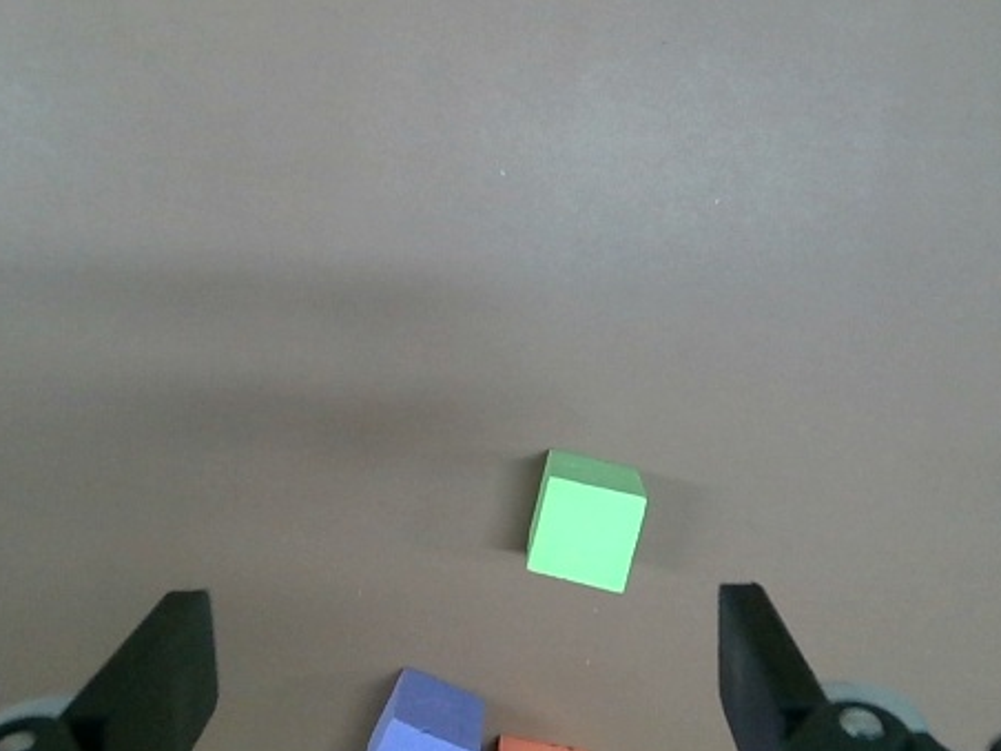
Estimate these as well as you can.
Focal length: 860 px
With respect to the image's vertical axis, is the green cube at pixel (587, 523) displaced down or up from the purple-blue cube at pixel (424, 747)?
A) down
B) up
Answer: B)
Imagine someone sliding the green cube at pixel (587, 523) over to the purple-blue cube at pixel (424, 747). Right or left, in the image?
A) right
B) left
Answer: B)
Is the green cube at pixel (587, 523) more than 8 cm wide from edge to edge?
A) Yes
B) No
Answer: B)
